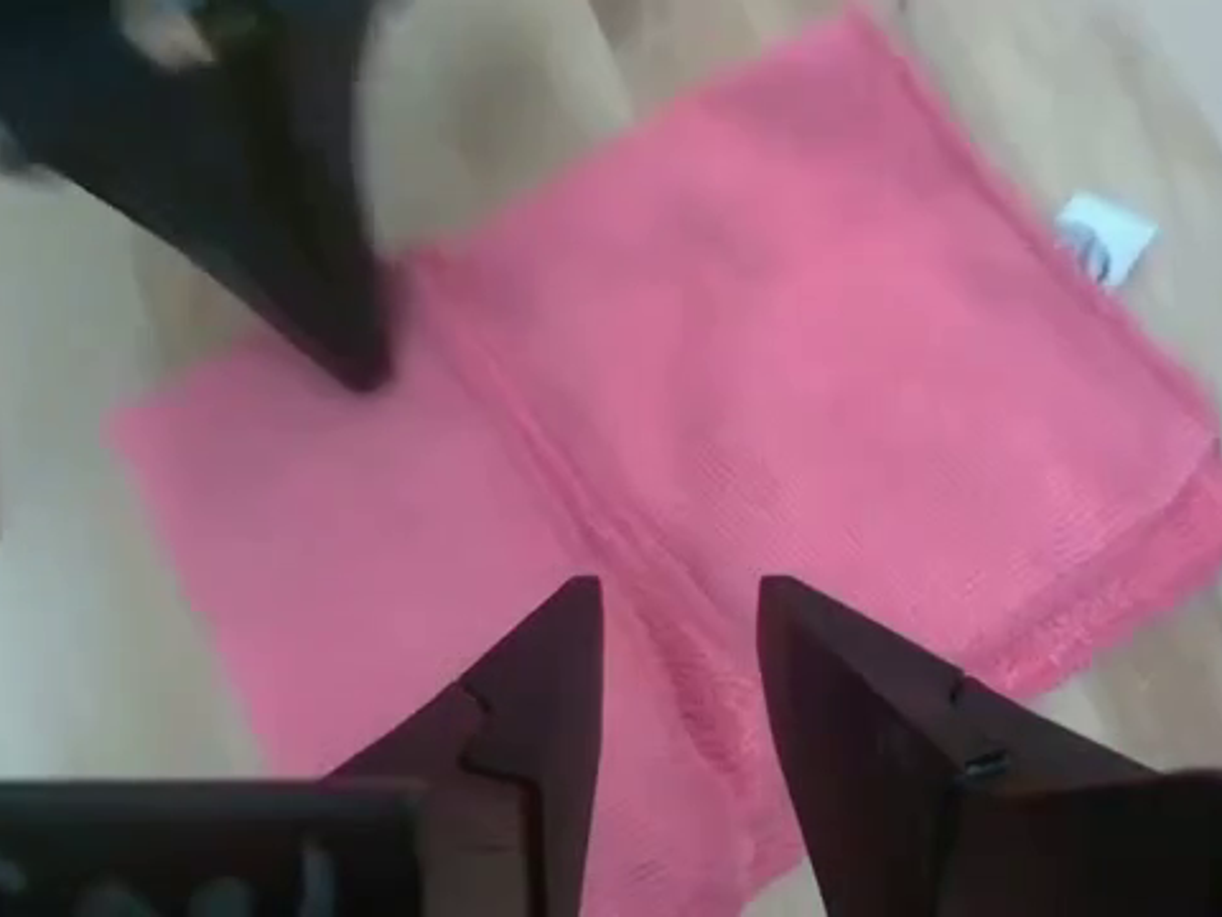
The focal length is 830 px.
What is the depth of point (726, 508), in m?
0.183
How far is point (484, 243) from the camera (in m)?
0.202
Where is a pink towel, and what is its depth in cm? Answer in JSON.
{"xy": [770, 360], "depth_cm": 19.0}
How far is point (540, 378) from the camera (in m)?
0.193
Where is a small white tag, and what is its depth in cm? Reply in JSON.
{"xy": [1111, 233], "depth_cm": 19.3}
